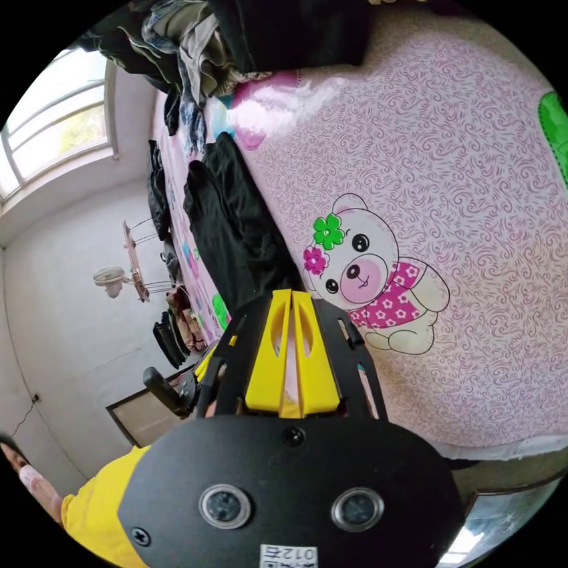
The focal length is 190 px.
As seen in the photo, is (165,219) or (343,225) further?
(165,219)

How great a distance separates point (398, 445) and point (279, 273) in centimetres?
21.9

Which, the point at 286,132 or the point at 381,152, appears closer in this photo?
the point at 381,152

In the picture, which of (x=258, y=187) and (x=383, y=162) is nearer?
(x=383, y=162)

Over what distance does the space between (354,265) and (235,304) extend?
0.324m

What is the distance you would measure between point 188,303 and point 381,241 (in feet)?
5.744

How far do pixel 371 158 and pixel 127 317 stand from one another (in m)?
2.554

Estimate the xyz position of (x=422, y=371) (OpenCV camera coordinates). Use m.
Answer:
(0.132, 0.082, 0.136)

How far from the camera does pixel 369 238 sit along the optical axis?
0.153m

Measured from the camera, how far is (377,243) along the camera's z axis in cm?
14.8

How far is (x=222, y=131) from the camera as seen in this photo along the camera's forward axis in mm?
271

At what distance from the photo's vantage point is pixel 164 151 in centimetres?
83.0

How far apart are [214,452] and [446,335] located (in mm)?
169

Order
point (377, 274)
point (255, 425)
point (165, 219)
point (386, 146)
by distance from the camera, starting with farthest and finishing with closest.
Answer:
point (165, 219), point (377, 274), point (386, 146), point (255, 425)

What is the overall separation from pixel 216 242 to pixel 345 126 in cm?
36.6

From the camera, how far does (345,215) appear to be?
0.165 metres

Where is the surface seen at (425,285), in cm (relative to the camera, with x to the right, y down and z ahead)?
(11.0, 0.0, 12.1)

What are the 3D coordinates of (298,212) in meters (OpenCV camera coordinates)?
(0.016, -0.085, 0.212)

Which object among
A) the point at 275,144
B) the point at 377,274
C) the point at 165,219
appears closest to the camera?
the point at 377,274

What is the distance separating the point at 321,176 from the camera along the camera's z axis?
0.171m

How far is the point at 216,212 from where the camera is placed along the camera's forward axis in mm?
370

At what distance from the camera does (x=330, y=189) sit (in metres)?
0.168

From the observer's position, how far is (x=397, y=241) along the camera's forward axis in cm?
13.2
